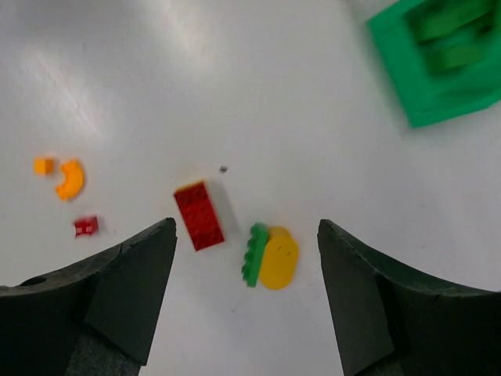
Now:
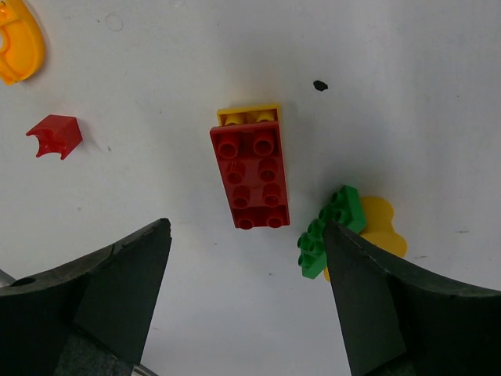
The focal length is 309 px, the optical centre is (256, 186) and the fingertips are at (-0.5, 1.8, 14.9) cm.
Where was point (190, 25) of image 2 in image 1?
[155, 150]
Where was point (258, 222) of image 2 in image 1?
[207, 242]
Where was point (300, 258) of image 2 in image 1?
[242, 268]
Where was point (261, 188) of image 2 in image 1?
[204, 221]
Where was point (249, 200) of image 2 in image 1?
[199, 229]
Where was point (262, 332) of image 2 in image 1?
out of view
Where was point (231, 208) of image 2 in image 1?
[191, 236]
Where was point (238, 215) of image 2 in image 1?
[195, 239]
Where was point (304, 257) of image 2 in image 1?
[245, 267]
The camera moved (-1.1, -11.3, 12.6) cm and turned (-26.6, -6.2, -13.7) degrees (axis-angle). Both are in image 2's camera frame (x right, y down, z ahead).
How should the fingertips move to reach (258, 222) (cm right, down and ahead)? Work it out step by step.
In image 1: (207, 242)
Lens distortion: small
Without the rotation = (207, 242) rotated by (26.6, 6.2, 13.7) degrees = (246, 87)
Shift in y = 87 - 222 = -135 px
Pixels from centre = 87 - 186 = -99 px
Depth = (focal length * move down - pixels from centre * move ahead) / shift = (309 * (-11.3) - (-99) * 12.6) / (-135) = (-3491.7 - (-1247.4)) / (-135) = -2244.3 / (-135) = 16.6 cm
Right of the camera = (x - centre x) * depth / focal length = (258 - 256) * 16.6 / 309 = 0.1 cm
Down from the camera = (y - centre y) * depth / focal length = (222 - 186) * 16.6 / 309 = 1.9 cm
From the fingertips = (right, down, depth) - fingertips = (0.1, 1.9, 16.6) - (-0.5, 1.8, 14.9) = (0.6, 0.1, 1.7) cm
Would closing now pinch that exact spot? maybe
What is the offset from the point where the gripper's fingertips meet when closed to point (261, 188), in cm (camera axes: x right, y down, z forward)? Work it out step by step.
In image 1: (204, 221)
Lens distortion: small
Without the rotation = (204, 221) rotated by (26.6, 6.2, 13.7) degrees = (247, 64)
Shift in y = 64 - 188 = -124 px
Pixels from centre = 64 - 186 = -122 px
Depth = (focal length * move down - pixels from centre * move ahead) / shift = (309 * (-11.3) - (-122) * 12.6) / (-124) = (-3491.7 - (-1537.2)) / (-124) = -1954.5 / (-124) = 15.8 cm
Right of the camera = (x - centre x) * depth / focal length = (261 - 256) * 15.8 / 309 = 0.3 cm
Down from the camera = (y - centre y) * depth / focal length = (188 - 186) * 15.8 / 309 = 0.1 cm
From the fingertips = (right, down, depth) - fingertips = (0.3, 0.1, 15.8) - (-0.5, 1.8, 14.9) = (0.8, -1.7, 0.9) cm
Would closing now pinch that exact spot? no
